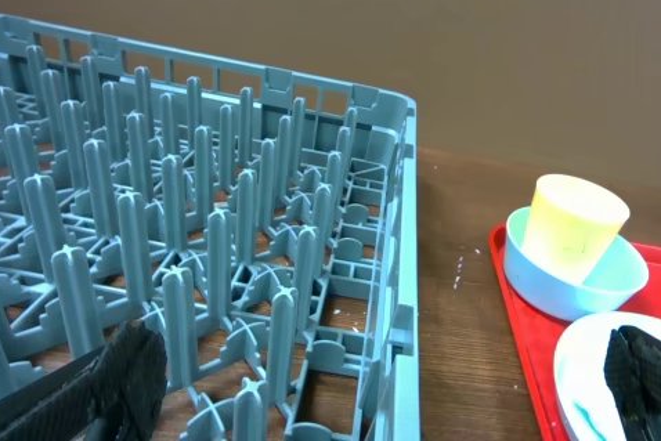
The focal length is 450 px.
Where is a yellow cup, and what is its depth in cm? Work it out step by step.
Pixel: (577, 219)
Endpoints: (531, 208), (607, 245)
Apparent size = √((607 − 531)² + (245 − 208)²) = 85 px
Real size ≈ 6.5 cm
Distance = focal length × real size / apparent size = 450 × 6.5 / 85 = 34.4 cm
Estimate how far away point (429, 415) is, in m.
0.274
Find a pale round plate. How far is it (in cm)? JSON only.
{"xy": [589, 415], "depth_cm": 27.3}
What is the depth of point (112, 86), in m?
0.390
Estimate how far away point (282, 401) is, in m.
0.242
